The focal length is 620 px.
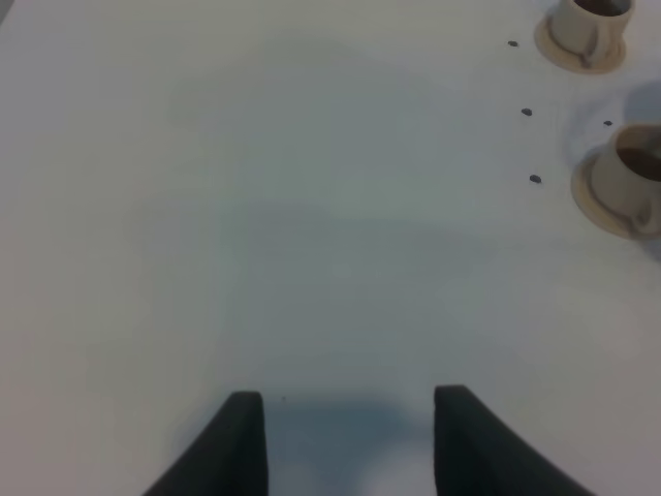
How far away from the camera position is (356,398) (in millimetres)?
321

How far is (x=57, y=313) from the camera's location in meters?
0.336

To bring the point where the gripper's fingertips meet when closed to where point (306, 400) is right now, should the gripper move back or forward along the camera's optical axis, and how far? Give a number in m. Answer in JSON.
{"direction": "forward", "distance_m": 0.195}

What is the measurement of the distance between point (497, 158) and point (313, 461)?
0.787 feet

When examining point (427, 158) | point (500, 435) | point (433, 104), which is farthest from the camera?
point (433, 104)

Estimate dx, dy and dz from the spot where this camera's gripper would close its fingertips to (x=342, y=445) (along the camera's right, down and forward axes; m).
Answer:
(0.000, 0.065, 0.183)

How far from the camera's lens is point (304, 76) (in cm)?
45.9

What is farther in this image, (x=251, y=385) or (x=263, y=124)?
(x=263, y=124)

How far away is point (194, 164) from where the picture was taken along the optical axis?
1.325 ft

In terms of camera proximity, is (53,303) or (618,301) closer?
(53,303)

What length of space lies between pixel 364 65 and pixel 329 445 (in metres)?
0.288

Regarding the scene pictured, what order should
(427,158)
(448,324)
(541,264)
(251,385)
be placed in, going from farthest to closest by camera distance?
(427,158)
(541,264)
(448,324)
(251,385)

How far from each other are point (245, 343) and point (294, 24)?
0.911 ft

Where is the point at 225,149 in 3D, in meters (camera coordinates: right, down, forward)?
(-0.073, -0.068, 0.414)

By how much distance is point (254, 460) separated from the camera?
0.108 metres

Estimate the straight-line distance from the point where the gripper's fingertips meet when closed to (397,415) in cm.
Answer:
20.3

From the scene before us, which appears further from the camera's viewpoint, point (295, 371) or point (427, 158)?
point (427, 158)

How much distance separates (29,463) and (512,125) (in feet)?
1.185

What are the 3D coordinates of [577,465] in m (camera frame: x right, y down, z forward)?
(0.118, 0.105, 0.310)

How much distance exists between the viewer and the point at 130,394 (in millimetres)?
314

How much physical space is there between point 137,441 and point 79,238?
0.424 feet

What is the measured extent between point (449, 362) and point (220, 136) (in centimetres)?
21.1

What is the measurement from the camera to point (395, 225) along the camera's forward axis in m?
0.389

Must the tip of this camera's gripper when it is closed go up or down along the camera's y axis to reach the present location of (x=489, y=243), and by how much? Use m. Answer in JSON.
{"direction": "up", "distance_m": 0.035}

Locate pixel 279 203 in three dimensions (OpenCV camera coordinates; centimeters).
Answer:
(-3.6, -3.1, 39.2)

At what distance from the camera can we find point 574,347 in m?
0.349

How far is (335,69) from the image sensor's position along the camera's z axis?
46.6cm
